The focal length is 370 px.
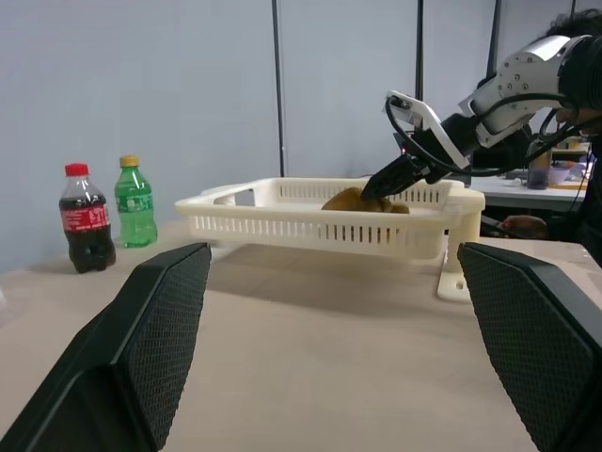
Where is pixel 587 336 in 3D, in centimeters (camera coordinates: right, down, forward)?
(4.6, 1.7, 5.9)

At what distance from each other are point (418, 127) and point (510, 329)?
362 mm

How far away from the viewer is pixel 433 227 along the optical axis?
0.341 metres

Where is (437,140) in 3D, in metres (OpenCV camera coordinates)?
(0.143, -0.093, 0.394)

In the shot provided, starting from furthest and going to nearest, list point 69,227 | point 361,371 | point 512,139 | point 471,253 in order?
point 69,227 → point 512,139 → point 361,371 → point 471,253

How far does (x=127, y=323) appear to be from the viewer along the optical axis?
0.202 feet

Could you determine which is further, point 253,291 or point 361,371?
point 253,291

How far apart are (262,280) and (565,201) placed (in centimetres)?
93.2

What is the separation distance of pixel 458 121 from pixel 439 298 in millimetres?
190

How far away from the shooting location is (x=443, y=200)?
57.5 cm

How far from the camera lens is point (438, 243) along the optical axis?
1.147ft

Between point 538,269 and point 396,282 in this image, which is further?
point 396,282

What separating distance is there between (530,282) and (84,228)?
562 millimetres

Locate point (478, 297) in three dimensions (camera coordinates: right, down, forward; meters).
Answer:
(0.043, 0.017, 0.092)

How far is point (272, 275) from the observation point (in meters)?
0.503

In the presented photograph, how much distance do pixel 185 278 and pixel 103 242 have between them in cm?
52.3

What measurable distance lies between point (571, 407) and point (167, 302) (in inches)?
2.85

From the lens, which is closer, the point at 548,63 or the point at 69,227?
the point at 548,63

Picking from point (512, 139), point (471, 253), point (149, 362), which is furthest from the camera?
point (512, 139)

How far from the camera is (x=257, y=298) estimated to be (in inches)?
17.17

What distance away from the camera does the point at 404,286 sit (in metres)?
0.439

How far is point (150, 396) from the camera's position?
0.064 m

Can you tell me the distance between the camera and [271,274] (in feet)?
1.662
